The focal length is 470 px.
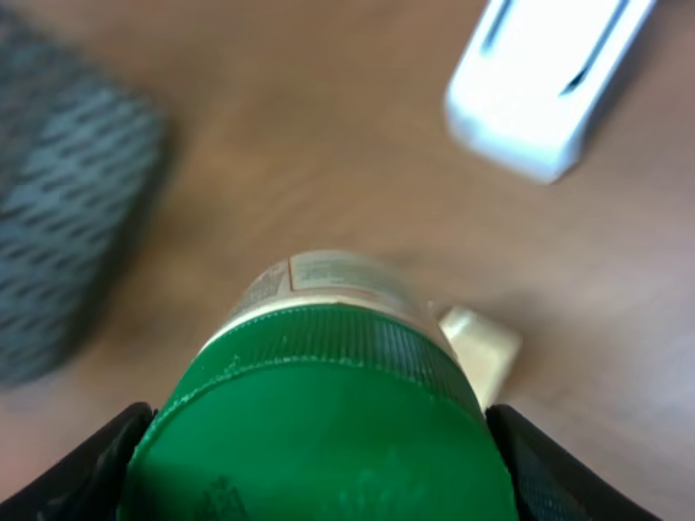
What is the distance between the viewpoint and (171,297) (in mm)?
499

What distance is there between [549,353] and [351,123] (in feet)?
0.855

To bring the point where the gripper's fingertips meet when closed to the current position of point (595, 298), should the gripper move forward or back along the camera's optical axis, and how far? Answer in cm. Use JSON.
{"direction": "forward", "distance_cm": 21.1}

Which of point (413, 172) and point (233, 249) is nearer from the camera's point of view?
point (413, 172)

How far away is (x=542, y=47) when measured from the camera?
0.287 m

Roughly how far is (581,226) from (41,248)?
465mm

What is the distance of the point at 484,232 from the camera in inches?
13.86

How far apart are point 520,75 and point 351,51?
8.42 inches

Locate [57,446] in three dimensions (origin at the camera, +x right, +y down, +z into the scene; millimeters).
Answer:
(-341, 218, 537)

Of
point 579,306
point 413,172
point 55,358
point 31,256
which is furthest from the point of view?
point 55,358

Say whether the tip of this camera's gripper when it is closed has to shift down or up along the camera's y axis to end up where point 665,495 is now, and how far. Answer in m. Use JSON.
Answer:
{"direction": "down", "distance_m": 0.097}

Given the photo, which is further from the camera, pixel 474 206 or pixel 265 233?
pixel 265 233

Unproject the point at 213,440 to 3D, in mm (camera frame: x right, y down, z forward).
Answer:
(-21, 28, 72)

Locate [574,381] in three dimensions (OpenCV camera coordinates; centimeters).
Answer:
(14.4, 7.7, 30.1)

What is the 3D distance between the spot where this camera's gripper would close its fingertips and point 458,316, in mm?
203

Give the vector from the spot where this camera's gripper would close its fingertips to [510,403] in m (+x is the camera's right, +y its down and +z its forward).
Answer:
(0.112, 0.061, 0.221)

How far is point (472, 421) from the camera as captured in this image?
0.073 metres

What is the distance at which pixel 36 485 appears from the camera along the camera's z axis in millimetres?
62

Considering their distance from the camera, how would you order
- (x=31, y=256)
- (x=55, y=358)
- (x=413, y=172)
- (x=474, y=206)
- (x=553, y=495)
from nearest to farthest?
(x=553, y=495)
(x=474, y=206)
(x=413, y=172)
(x=31, y=256)
(x=55, y=358)

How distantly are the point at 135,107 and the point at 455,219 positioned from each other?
13.13 inches

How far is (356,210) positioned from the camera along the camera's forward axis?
0.410 m

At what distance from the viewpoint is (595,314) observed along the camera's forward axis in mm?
304

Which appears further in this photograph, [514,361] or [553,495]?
[514,361]

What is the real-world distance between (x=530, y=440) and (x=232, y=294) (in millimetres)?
406

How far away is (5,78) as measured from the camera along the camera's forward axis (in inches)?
13.92

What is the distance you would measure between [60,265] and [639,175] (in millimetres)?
508

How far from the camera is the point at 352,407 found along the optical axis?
0.238 ft
